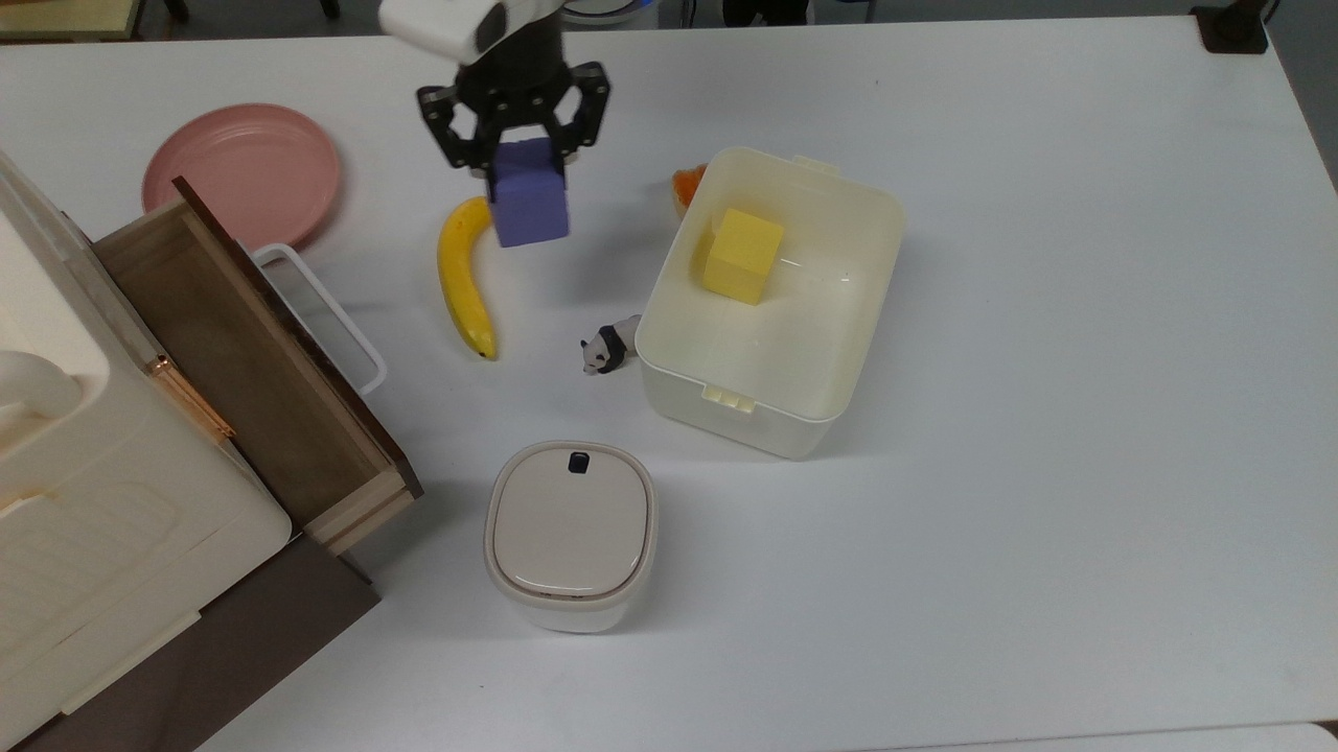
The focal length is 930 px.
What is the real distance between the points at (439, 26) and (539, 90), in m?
0.131
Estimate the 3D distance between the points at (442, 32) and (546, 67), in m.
0.100
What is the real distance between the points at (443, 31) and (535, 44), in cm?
8.3
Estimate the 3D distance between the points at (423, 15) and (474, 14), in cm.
3.0
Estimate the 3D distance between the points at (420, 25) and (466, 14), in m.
0.029
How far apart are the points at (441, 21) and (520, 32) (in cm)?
7.0
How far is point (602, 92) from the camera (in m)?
0.684
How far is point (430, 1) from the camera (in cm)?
54.2
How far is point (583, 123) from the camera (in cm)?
70.4
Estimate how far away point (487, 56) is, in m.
0.609
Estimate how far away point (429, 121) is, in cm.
65.9
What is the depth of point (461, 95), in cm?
65.3
